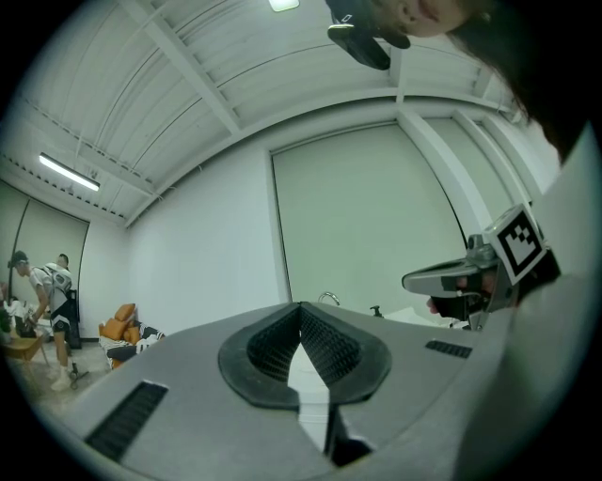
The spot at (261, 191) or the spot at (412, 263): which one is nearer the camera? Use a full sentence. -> Of the spot at (261, 191) and the spot at (412, 263), the one in front from the camera's view is the spot at (412, 263).
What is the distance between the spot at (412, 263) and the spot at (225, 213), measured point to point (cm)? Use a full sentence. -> distance from the spot at (412, 263) to the spot at (225, 213) is roughly 164.2 cm
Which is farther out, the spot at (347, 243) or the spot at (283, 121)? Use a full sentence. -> Seen from the camera, of the spot at (347, 243) and the spot at (283, 121) the further one is the spot at (283, 121).
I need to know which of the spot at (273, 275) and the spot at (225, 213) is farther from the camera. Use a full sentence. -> Between the spot at (273, 275) and the spot at (225, 213), the object deeper in the scene is the spot at (225, 213).
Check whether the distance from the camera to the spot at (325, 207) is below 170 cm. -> Yep
